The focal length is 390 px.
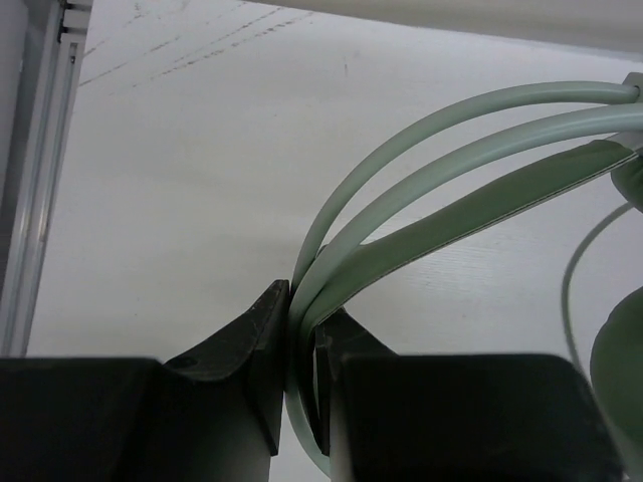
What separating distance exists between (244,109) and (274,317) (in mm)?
388

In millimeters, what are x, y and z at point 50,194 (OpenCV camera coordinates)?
(-301, -58, 428)

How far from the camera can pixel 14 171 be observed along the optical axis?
0.457 m

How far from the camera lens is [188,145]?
16.93 inches

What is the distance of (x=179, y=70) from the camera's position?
43.8cm

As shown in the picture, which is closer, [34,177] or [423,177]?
[423,177]

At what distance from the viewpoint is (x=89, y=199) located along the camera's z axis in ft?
1.367

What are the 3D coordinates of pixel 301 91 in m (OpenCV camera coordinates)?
(-0.025, -0.176, 0.446)

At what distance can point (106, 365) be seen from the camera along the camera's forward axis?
35 mm

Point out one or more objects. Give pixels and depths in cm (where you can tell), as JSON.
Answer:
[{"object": "aluminium rail", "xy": [40, 151], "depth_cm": 44.2}, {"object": "curved headband", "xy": [453, 141]}]

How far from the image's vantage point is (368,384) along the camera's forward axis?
0.118 feet

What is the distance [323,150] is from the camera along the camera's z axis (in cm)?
44.0

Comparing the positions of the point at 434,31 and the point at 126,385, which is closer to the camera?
the point at 126,385

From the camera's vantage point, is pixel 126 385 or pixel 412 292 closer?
pixel 126 385

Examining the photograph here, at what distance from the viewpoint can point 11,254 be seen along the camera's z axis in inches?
17.15

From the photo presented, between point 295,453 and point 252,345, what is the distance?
1.237 feet

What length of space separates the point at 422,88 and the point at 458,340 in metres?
0.291

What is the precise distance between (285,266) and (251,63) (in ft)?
0.769
